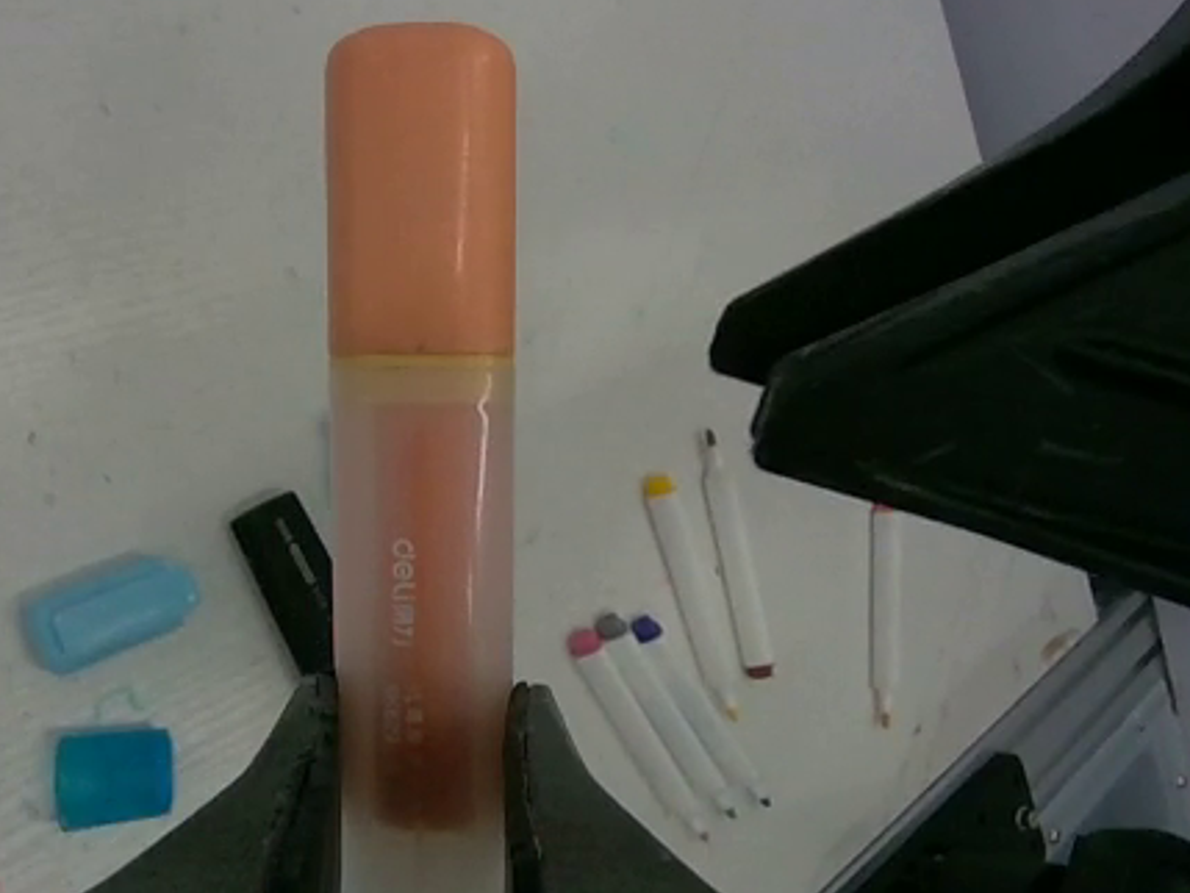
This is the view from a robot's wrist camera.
To fit around the orange cap @ x=423, y=95, the fingers should spread 23 mm.
Width-wise, the darker blue cap @ x=115, y=772 comes in at 32 mm.
End to end, the orange cap @ x=423, y=95 spans about 39 mm.
Between the orange cap @ x=423, y=95 and the darker blue cap @ x=115, y=772, the one closer to the camera is the orange cap.
